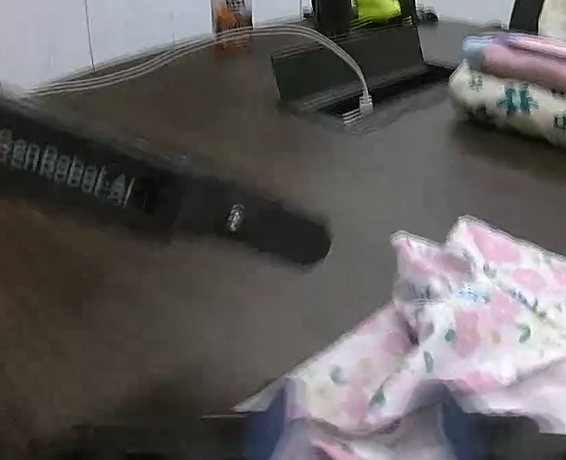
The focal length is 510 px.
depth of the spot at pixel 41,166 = 0.108 m
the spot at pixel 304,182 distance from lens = 0.365 m
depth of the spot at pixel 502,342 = 0.158 m
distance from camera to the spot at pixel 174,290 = 0.269 m
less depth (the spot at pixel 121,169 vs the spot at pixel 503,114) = The spot at pixel 121,169
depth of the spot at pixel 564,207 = 0.317 m
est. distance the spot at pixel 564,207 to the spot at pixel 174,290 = 0.261 m
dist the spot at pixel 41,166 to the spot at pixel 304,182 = 0.267 m
